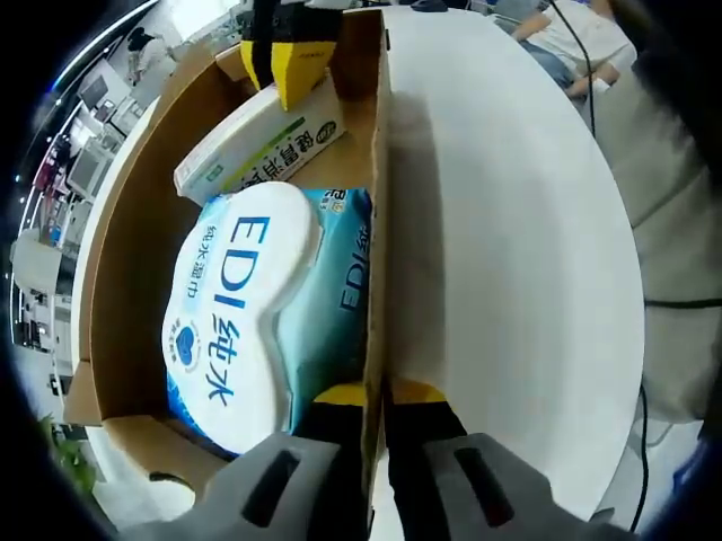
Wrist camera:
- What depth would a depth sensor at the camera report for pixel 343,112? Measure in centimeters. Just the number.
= 16.8
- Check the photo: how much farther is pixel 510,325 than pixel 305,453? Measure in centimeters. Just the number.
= 7.0
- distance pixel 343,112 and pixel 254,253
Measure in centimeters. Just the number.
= 15.9
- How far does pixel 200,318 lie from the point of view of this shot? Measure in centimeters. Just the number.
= 7.5
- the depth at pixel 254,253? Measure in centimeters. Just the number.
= 7.9
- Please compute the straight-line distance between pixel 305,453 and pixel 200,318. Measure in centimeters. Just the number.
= 6.5
